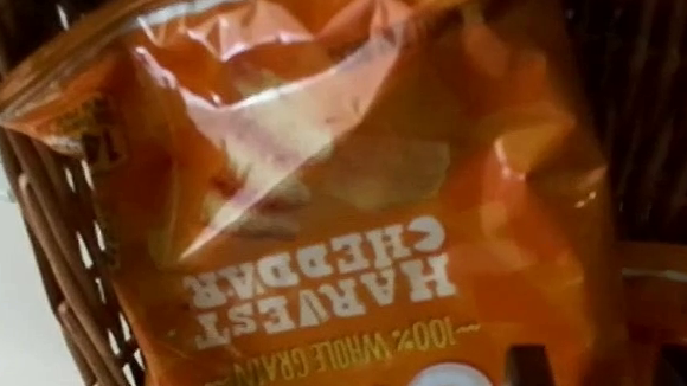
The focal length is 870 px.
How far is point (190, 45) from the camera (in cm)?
17.6
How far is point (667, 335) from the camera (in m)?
0.218
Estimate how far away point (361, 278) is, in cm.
18.5
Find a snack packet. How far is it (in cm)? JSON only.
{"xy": [314, 110], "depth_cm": 16.9}
